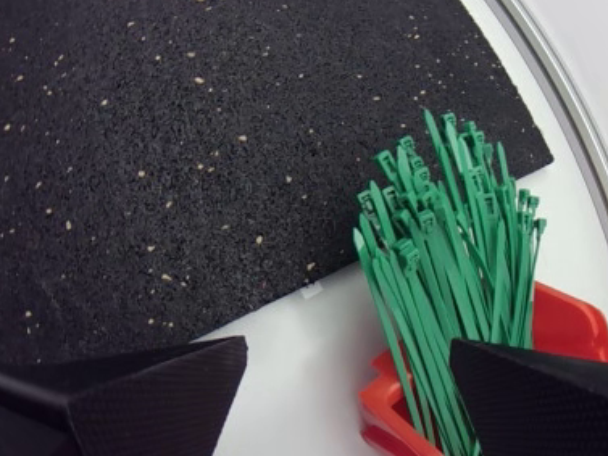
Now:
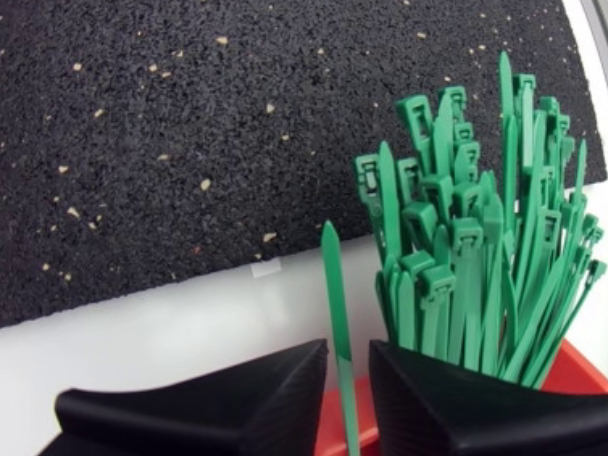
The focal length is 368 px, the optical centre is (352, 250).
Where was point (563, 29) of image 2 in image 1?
[485, 51]
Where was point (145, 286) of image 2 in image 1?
[232, 318]
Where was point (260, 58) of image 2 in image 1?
[272, 146]
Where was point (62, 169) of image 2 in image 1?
[150, 249]
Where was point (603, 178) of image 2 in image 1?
[551, 159]
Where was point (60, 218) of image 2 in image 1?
[156, 283]
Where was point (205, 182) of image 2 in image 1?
[259, 238]
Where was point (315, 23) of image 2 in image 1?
[301, 111]
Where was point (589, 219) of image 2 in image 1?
[522, 192]
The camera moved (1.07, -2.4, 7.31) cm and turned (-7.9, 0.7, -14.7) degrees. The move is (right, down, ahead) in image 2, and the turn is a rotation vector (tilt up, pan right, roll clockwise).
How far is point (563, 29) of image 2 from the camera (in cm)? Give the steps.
Match in image 1: (485, 51)
Lens distortion: too large to triangulate
Depth by eye ≈ 25.1 cm
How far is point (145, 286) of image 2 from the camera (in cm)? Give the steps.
Match in image 1: (232, 318)
Lens distortion: too large to triangulate
Depth by eye ≈ 14.4 cm
